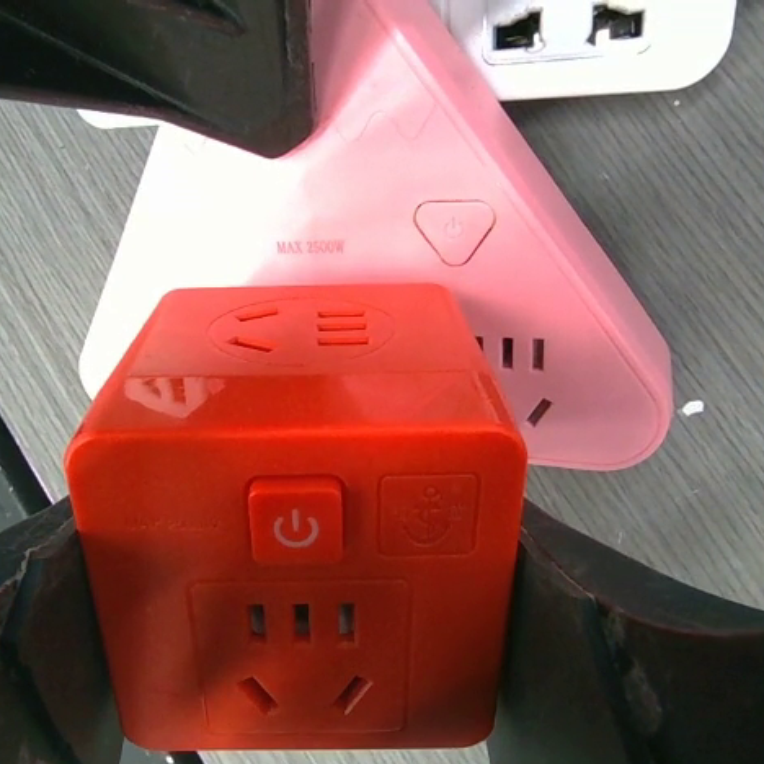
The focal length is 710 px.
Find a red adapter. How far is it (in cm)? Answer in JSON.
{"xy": [296, 449], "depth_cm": 8.8}
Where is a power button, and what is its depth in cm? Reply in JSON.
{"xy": [291, 501], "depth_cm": 8.9}
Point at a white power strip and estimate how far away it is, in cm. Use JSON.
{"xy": [550, 48], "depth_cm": 14.5}
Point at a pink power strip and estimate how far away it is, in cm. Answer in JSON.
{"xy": [412, 196], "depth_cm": 13.9}
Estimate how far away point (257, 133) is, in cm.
13.2
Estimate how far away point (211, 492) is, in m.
0.091
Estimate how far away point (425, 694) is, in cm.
10.3
